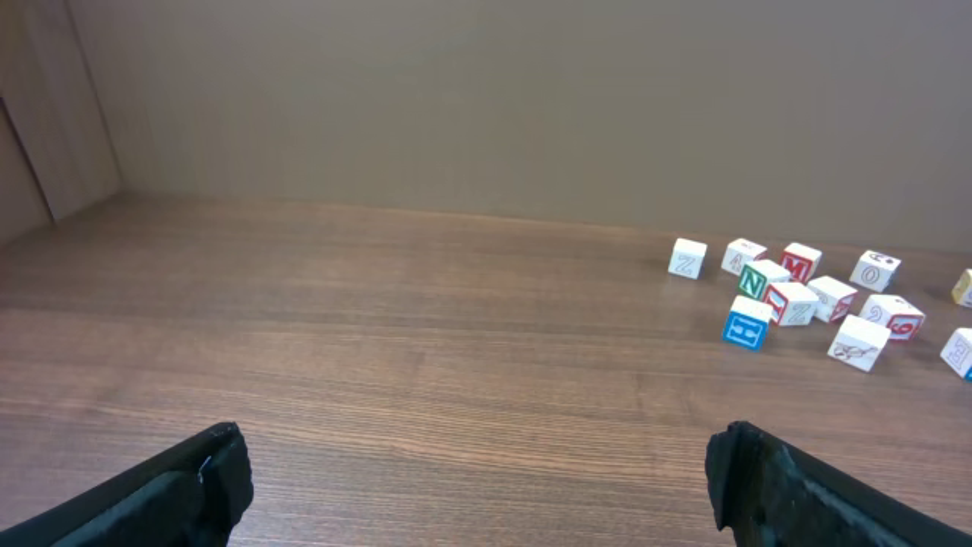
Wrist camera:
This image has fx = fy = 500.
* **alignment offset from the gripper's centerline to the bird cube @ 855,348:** 30 centimetres right, 16 centimetres down.
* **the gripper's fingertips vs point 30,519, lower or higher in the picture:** Higher.
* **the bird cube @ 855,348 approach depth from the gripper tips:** 26 centimetres.
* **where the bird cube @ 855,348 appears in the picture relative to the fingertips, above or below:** Above.
